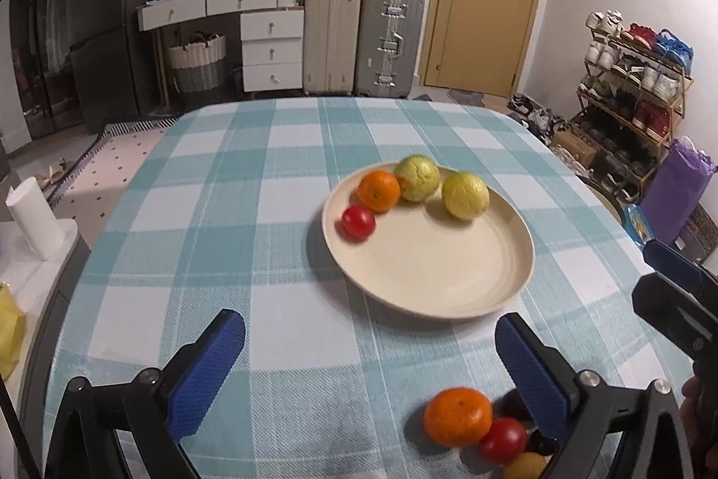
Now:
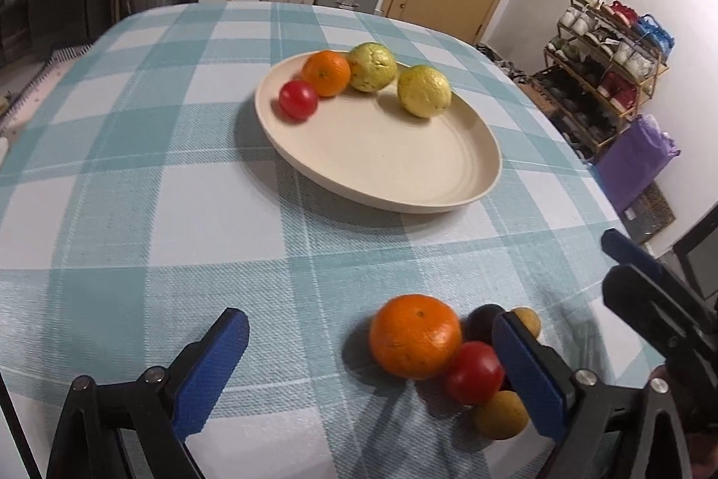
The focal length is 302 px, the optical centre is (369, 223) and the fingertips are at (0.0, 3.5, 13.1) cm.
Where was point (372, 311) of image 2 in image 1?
[427, 399]
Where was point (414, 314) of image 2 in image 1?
[456, 403]
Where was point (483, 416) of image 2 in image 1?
[510, 472]
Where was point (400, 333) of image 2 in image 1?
[445, 416]
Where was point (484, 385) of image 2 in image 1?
[510, 449]
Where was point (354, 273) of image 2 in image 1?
[413, 370]
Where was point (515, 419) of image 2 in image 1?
[533, 472]
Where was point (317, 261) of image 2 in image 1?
[384, 362]
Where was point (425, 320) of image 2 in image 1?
[463, 408]
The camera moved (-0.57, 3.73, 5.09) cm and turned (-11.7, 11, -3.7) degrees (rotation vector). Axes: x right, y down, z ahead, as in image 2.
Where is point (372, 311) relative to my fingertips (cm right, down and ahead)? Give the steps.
Same point in image 1: (427, 399)
Lens distortion: too large to triangulate
Depth ≈ 16.2 cm
Right of the camera = (x - centre x) * depth / focal length = (372 - 369) * 16.2 / 302 = 0.2 cm
Down from the camera = (y - centre y) * depth / focal length = (311 - 223) * 16.2 / 302 = 4.7 cm
From the fingertips = (right, down, depth) - fingertips = (0.2, 4.7, 16.2) - (0.0, 3.5, 13.1) = (0.2, 1.2, 3.1) cm
Between the fingers? no
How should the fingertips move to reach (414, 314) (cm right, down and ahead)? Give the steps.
Same point in image 1: (456, 403)
Lens distortion: too large to triangulate
Depth ≈ 13.0 cm
Right of the camera = (x - centre x) * depth / focal length = (414 - 369) * 13.0 / 302 = 1.9 cm
Down from the camera = (y - centre y) * depth / focal length = (314 - 223) * 13.0 / 302 = 3.9 cm
From the fingertips = (right, down, depth) - fingertips = (1.9, 3.9, 13.0) - (0.0, 3.5, 13.1) = (1.9, 0.4, -0.1) cm
Between the fingers? maybe
